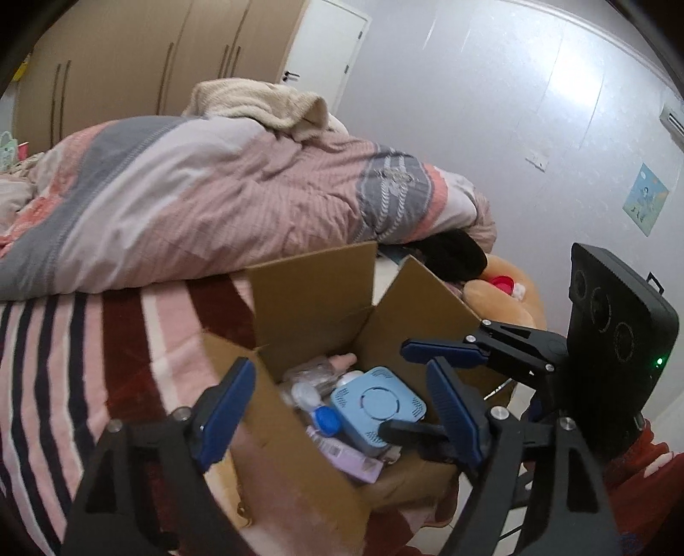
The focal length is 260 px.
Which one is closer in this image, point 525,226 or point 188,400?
point 188,400

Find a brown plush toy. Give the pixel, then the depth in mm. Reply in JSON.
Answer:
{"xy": [505, 295], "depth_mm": 486}

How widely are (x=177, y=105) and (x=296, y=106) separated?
4.335 feet

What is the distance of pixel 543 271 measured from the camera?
1402 millimetres

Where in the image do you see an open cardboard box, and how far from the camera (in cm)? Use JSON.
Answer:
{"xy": [312, 295], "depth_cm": 21.9}

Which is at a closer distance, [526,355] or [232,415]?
[232,415]

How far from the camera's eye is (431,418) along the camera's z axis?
243 millimetres

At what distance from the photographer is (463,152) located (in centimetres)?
163.0

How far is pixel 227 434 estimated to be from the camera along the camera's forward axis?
0.08m

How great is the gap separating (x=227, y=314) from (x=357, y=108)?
106.37 inches

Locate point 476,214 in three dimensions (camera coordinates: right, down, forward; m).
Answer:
(0.364, -0.201, 0.619)

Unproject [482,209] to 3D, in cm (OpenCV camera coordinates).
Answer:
(39.8, -22.5, 63.7)

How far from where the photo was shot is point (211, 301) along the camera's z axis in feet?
1.13

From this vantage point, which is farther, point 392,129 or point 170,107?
point 392,129

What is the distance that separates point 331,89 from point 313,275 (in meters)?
2.96

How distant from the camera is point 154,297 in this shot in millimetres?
321

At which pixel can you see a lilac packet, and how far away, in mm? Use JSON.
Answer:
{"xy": [351, 460], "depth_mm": 212}

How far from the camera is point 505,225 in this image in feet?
5.10

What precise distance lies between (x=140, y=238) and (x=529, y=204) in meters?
1.97

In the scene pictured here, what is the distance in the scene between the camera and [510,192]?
4.785ft
